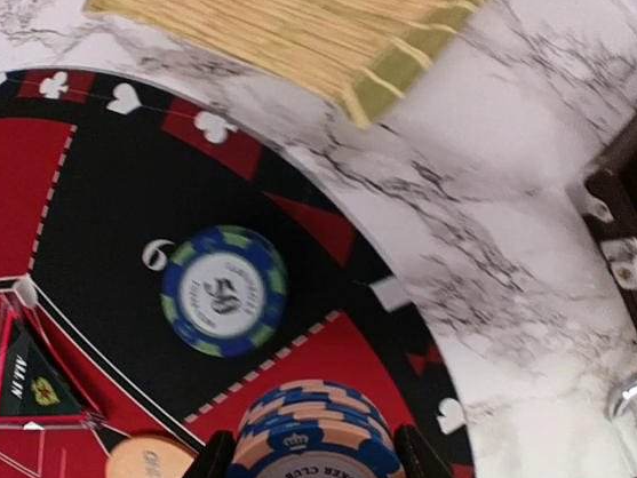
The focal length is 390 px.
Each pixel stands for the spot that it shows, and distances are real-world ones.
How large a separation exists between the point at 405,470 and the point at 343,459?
1.7 cm

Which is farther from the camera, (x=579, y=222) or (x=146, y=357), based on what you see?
(x=579, y=222)

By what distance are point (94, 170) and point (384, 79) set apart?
118mm

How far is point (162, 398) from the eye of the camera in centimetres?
13.7

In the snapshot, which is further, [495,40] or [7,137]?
[495,40]

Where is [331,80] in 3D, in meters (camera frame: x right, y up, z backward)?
(0.004, 0.053, -0.125)

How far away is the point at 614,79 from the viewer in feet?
0.55

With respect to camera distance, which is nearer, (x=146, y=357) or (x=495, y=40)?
(x=146, y=357)

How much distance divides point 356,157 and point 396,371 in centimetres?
8.5

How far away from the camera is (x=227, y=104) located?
5.93 inches

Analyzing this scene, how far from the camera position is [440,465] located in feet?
0.23

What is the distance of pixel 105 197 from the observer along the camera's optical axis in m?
0.14

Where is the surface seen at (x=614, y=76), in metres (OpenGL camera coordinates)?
(0.169, 0.093, -0.168)

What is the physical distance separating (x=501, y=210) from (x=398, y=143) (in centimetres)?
5.2

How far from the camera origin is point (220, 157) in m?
0.15

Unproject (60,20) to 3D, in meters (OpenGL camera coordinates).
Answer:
(-0.129, 0.111, -0.148)

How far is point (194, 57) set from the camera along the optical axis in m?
0.15

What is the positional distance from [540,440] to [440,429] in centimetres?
5.8

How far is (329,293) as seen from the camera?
0.476 feet

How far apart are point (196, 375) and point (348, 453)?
8.8cm

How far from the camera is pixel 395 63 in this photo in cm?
12.4
